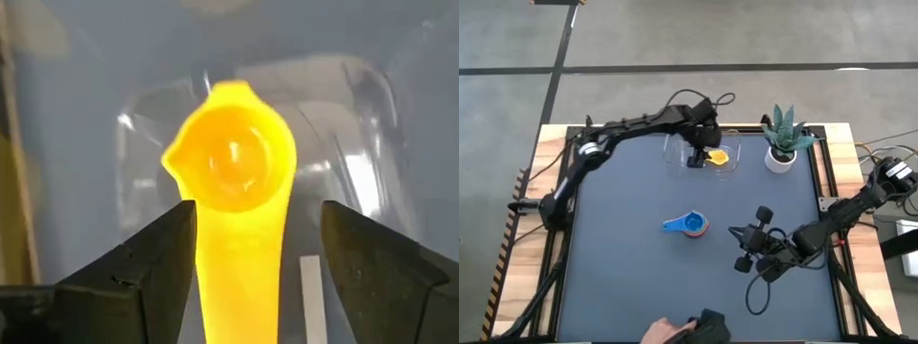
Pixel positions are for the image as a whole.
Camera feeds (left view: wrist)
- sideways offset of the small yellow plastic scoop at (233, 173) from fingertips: Left 0.8 centimetres.
